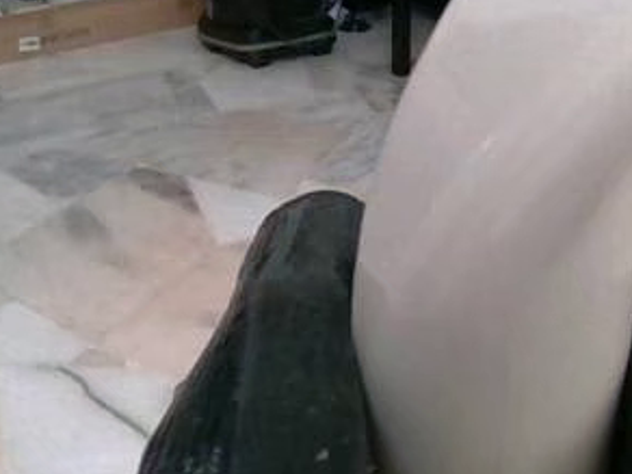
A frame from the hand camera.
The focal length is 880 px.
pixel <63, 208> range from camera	1.469 m
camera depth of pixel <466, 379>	0.060 m
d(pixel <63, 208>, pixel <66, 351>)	0.382 m
